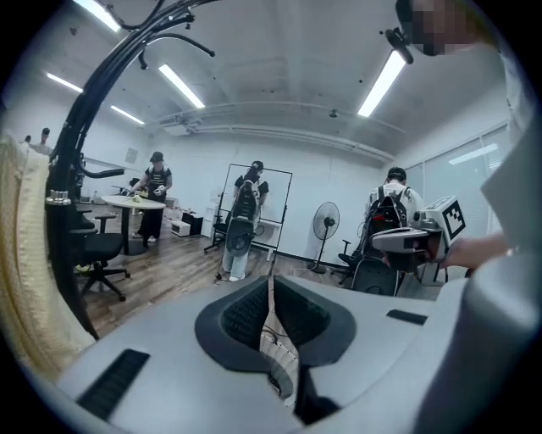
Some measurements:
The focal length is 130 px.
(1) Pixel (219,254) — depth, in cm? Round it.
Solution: 223
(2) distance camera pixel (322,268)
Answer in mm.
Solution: 2524
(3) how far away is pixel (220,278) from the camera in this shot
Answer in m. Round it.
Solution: 1.49
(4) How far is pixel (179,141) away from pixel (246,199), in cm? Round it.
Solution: 426
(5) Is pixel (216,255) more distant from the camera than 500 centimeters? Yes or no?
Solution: no
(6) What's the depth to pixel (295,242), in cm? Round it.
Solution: 289
